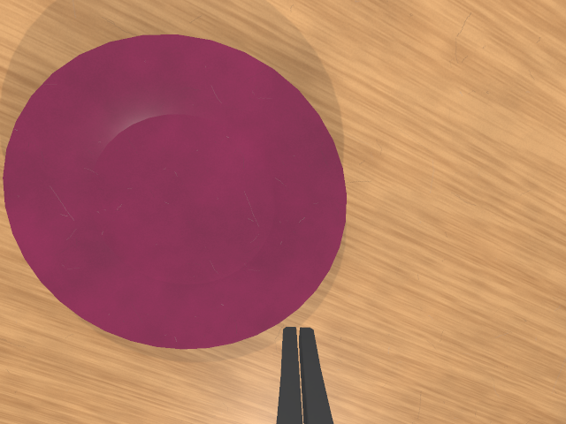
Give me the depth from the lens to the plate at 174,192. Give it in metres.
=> 0.270 metres
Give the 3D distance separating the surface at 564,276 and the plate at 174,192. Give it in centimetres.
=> 27.3 centimetres
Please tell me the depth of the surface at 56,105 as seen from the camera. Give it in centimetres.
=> 23.7 centimetres
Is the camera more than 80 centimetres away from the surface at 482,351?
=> no
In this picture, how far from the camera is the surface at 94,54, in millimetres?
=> 226 millimetres
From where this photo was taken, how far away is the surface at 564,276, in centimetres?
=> 31.4 centimetres
